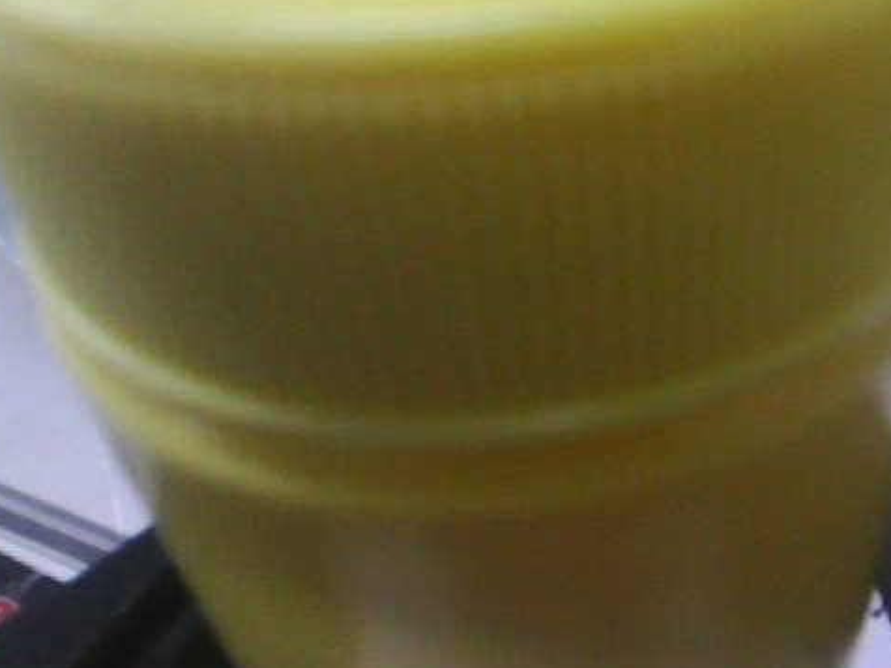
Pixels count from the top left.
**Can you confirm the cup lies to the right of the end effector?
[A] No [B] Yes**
[A] No

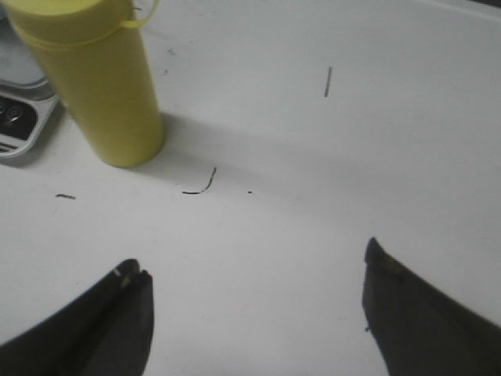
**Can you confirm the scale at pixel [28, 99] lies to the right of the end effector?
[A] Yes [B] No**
[B] No

